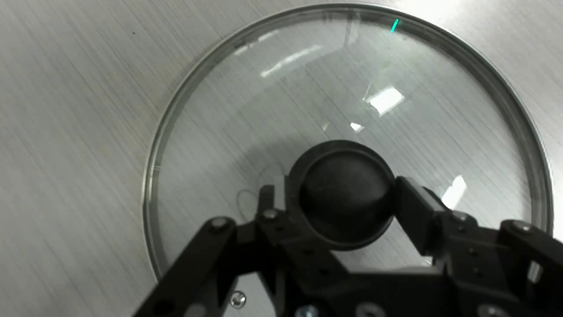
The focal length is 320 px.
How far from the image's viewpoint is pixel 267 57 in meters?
0.218

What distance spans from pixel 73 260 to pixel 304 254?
0.194 m

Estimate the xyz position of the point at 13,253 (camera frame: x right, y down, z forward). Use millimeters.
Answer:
(-184, 64, 221)

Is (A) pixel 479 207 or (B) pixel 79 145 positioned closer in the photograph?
(A) pixel 479 207

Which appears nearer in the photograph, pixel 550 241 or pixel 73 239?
pixel 550 241

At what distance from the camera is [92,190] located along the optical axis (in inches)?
8.67

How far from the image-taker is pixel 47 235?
220 mm

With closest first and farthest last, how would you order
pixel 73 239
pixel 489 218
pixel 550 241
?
1. pixel 550 241
2. pixel 489 218
3. pixel 73 239

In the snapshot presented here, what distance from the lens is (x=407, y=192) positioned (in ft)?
0.506

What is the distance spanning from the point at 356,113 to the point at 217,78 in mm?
96

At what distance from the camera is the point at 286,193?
144 mm

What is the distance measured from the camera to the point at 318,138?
21.0cm

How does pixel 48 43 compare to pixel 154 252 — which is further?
pixel 48 43

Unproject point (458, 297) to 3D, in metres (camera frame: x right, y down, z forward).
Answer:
(0.042, 0.033, 0.078)

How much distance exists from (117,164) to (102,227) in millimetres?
44

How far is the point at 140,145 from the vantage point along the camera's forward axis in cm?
22.1

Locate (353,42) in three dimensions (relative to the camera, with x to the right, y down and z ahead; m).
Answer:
(0.047, -0.078, 0.214)

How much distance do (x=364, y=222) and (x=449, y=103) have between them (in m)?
0.104

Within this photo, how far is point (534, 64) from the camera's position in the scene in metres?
0.203

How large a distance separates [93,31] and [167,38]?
0.182 feet

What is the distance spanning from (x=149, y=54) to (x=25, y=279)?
17.4cm

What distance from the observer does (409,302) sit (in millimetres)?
86

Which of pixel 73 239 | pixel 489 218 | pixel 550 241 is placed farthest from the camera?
pixel 73 239
